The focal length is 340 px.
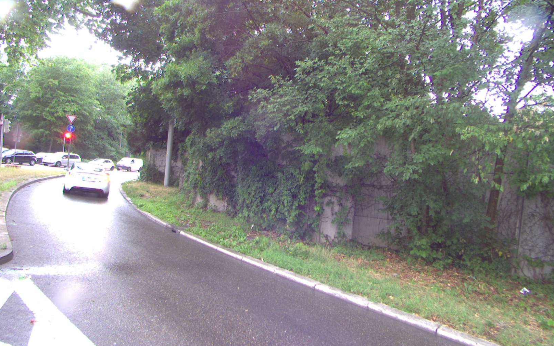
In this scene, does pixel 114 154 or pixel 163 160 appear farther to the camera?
pixel 114 154

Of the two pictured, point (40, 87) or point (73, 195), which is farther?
point (40, 87)

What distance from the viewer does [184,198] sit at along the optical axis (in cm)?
1503

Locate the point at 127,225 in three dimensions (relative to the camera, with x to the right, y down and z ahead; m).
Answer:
(-4.36, 1.47, 9.60)

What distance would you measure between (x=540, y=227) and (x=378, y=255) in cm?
339

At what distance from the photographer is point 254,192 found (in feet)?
32.9

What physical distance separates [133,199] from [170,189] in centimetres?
506

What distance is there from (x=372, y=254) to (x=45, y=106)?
62445 mm

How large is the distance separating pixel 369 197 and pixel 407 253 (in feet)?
7.14

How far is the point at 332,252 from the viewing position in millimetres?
8319

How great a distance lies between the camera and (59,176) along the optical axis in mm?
22689

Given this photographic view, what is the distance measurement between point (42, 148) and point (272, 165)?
6754 cm

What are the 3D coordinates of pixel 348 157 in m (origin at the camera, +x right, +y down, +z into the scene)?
(1.96, -0.41, 9.46)

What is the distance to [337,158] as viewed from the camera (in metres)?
9.40

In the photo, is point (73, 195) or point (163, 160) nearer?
point (73, 195)

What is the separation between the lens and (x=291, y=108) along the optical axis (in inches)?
274

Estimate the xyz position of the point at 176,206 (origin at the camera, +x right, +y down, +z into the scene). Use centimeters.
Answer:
(-418, 132, 1378)

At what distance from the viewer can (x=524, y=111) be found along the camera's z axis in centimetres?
443

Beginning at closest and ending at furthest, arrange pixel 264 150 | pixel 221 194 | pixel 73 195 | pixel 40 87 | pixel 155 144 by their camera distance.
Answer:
pixel 264 150 < pixel 221 194 < pixel 73 195 < pixel 155 144 < pixel 40 87

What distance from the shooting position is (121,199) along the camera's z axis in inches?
624

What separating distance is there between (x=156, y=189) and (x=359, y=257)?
49.1 feet

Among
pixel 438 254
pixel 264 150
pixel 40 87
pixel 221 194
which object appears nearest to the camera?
pixel 438 254

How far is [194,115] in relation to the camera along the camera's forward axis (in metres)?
10.5
